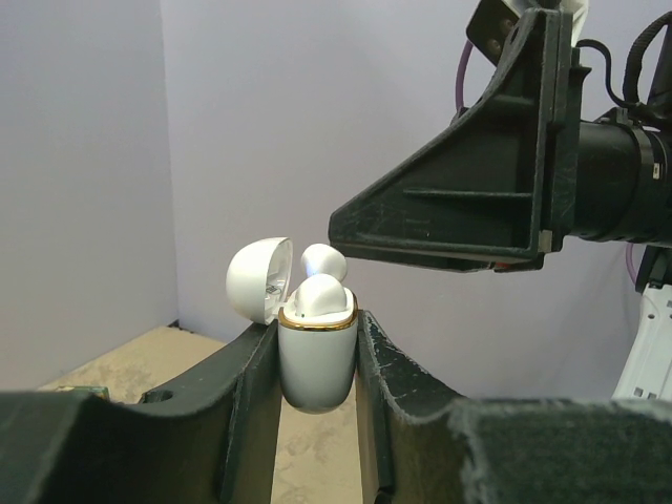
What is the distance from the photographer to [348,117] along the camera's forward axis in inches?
26.43

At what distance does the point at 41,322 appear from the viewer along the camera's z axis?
25.22 inches

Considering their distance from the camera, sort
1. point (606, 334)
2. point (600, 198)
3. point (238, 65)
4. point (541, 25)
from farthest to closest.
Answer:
1. point (238, 65)
2. point (606, 334)
3. point (600, 198)
4. point (541, 25)

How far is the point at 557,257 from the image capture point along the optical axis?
609 millimetres

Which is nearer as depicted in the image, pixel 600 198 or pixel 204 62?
pixel 600 198

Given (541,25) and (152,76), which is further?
(152,76)

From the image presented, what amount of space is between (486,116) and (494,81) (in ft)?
0.046

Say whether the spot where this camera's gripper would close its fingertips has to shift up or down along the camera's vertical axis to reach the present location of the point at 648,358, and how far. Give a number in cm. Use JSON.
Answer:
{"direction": "down", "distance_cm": 7.7}

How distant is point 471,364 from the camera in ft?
2.301

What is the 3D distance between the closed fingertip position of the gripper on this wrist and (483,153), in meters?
0.095

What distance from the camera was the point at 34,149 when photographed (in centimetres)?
58.9

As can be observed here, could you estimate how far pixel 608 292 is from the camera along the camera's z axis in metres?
0.595

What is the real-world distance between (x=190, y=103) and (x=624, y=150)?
30.34 inches

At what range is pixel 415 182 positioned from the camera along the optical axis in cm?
16.7

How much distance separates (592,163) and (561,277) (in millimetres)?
492

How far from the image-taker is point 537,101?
0.510 feet

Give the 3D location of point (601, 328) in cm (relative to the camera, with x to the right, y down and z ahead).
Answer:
(39.0, 11.0, 61.1)

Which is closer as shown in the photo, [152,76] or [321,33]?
[321,33]

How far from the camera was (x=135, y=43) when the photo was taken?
71.5cm

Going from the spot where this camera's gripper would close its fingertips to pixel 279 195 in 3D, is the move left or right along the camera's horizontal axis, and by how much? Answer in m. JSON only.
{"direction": "left", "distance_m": 0.108}

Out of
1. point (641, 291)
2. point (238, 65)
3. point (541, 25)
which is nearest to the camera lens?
point (541, 25)

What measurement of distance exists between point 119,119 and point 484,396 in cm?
79.9

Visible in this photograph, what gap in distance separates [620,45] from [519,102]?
49.1 cm

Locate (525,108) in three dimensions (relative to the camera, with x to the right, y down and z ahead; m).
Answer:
(0.071, -0.057, 0.159)

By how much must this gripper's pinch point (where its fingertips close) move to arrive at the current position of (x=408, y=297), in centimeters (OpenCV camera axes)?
(12.3, 4.9, 56.6)

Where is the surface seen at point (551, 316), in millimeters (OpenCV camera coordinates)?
(325, 95, 633)

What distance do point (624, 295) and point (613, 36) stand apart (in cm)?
35.0
